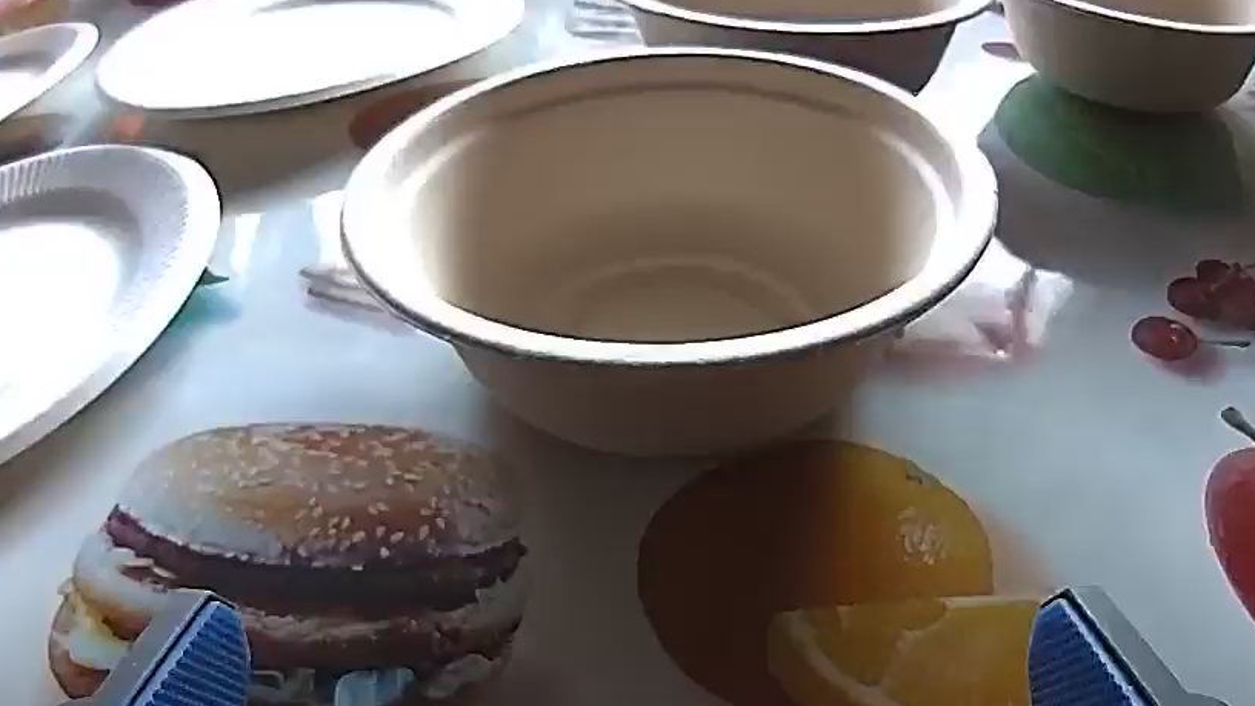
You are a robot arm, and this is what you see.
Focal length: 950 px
Q1. Of right or left, which half of the picture contains the white paper plate seen at (297, 39)?
A1. left

Q2. In a vertically flipped version of this photo, is the white paper plate seen at (297, 39) on the right or left?
A2. left

